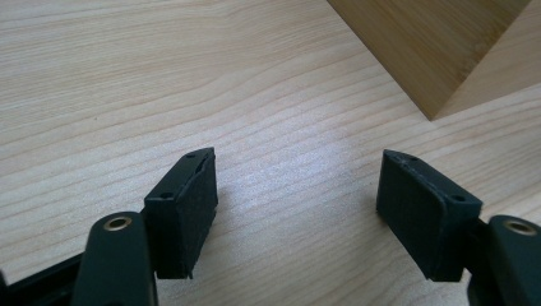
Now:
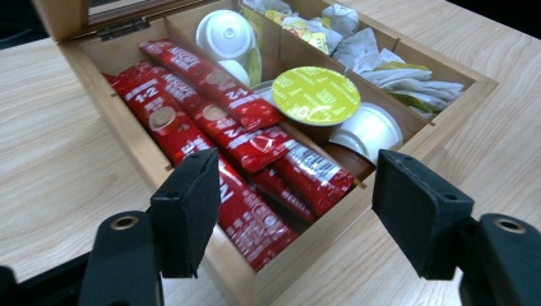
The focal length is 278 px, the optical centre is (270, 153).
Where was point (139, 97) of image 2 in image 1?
out of view
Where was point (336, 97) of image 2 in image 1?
out of view
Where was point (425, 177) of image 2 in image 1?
on the gripper
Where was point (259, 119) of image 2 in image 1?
out of view
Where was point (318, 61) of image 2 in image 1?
out of view
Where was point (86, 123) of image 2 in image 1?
out of view
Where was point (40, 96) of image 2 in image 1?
out of view
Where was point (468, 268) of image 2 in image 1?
on the gripper
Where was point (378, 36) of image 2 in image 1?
out of view
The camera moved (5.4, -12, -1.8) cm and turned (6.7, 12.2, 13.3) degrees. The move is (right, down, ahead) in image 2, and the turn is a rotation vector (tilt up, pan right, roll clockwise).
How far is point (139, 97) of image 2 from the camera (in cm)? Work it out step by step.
In image 1: out of view, so can't triangulate
Depth ≈ 16.6 cm
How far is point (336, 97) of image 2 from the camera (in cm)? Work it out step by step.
In image 1: out of view, so can't triangulate
Depth ≈ 16.3 cm
